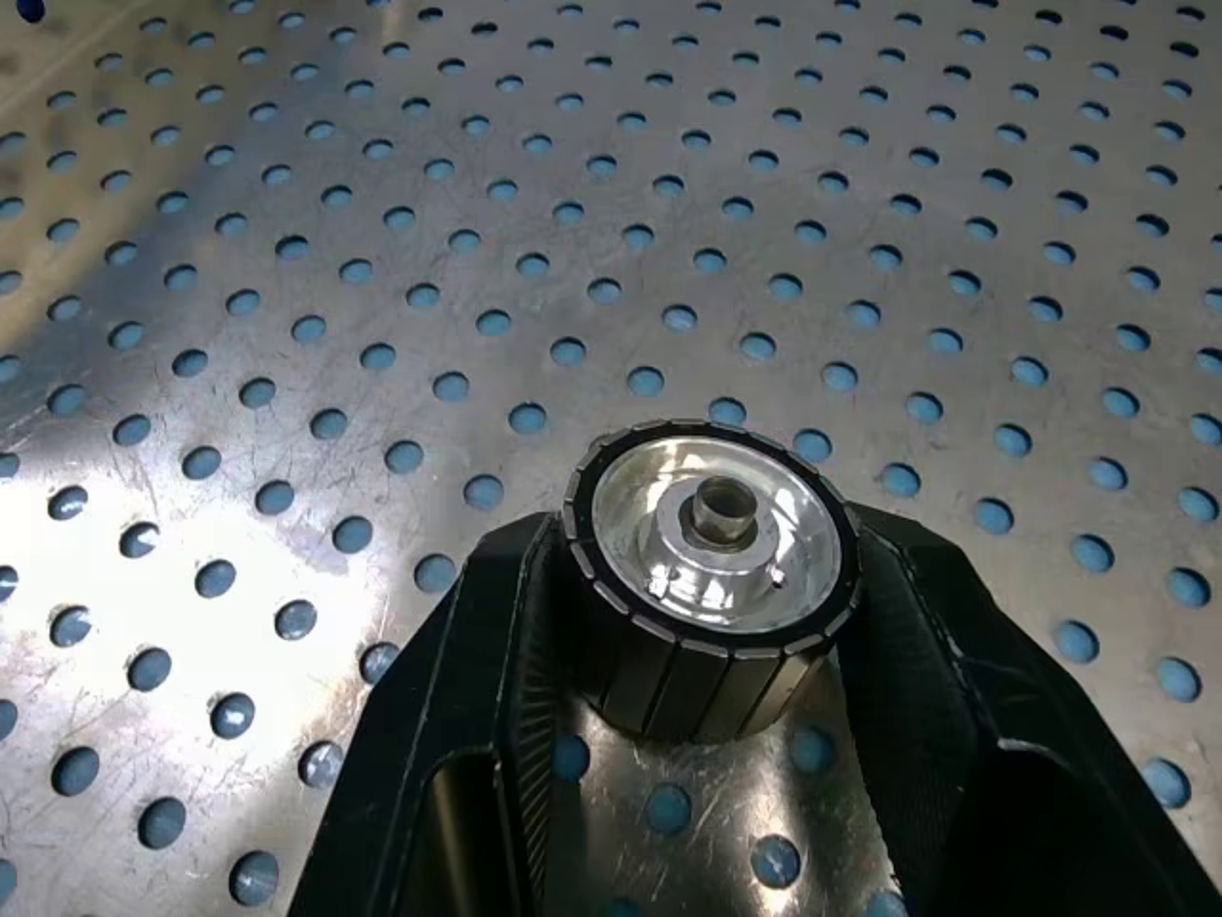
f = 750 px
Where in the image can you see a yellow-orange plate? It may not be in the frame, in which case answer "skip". skip
